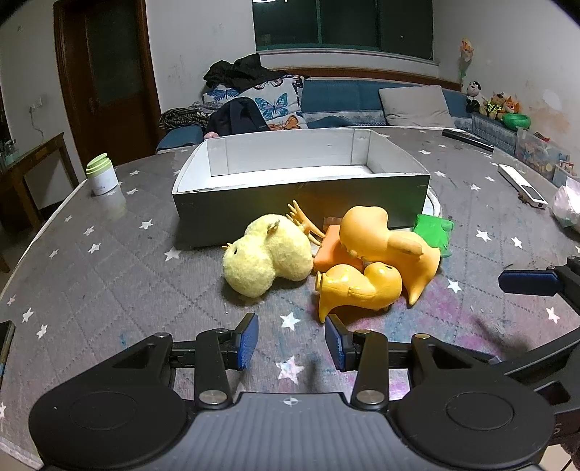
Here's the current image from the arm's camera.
[request] How far do you reckon the grey star-print table cover seen at 108,261 is from the small orange rubber chicken seen at 357,286?
[reply] approx 29.8 cm
[request] Tell me the distance from the camera to the small orange rubber chicken seen at 357,286.
[reply] Around 19.5 cm.
[request] Camera-to-open white cardboard box seen at 301,198 range?
[reply] Estimated at 26.2 cm.
[request] how far away is the large orange rubber chicken seen at 388,243 from the camera in this shot
[reply] The large orange rubber chicken seen at 388,243 sits about 20.5 cm away.
[request] Depth to the yellow plush chick seen at 266,259, please.
[reply] Estimated at 22.0 cm.
[request] Estimate the extra distance from the camera to the point at 299,158 compared with the grey star-print table cover seen at 108,261.
[reply] by 13.6 cm
